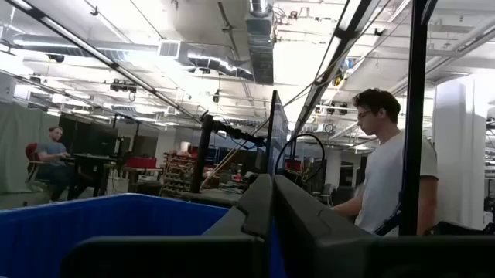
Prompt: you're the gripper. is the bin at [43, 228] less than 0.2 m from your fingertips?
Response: No

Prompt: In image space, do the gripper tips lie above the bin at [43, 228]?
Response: Yes

